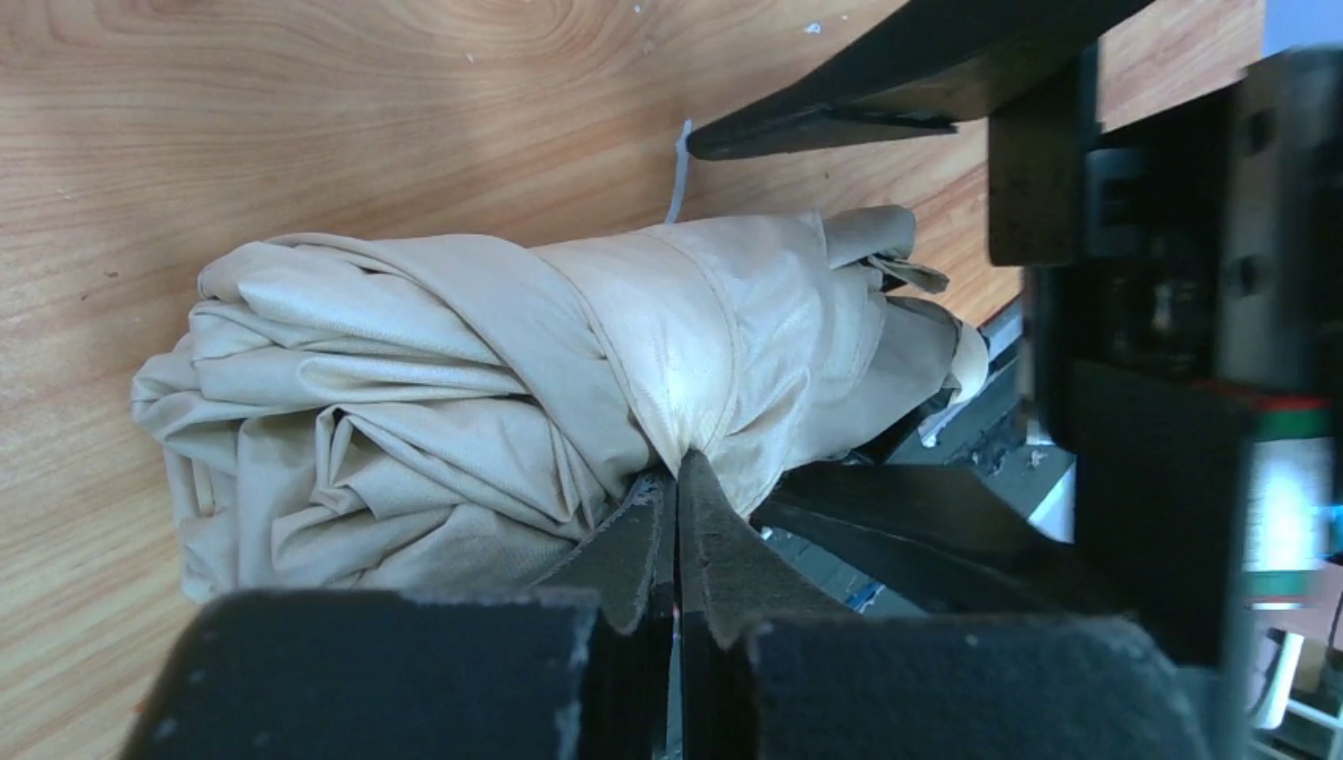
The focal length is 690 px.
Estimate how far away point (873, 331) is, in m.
0.159
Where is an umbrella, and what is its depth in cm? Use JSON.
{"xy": [477, 398], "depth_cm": 11.1}
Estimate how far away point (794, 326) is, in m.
0.142
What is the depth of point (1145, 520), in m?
0.115
